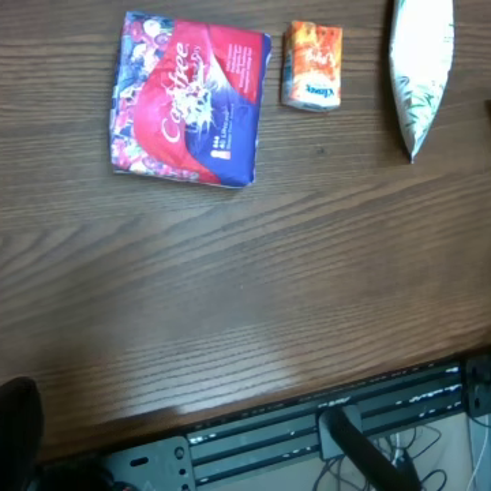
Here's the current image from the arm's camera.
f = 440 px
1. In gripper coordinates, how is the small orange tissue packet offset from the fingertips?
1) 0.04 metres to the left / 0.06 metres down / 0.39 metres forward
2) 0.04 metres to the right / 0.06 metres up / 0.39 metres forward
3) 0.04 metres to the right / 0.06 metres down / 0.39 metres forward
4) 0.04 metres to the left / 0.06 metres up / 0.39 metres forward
2) 0.04 metres to the right / 0.06 metres up / 0.39 metres forward
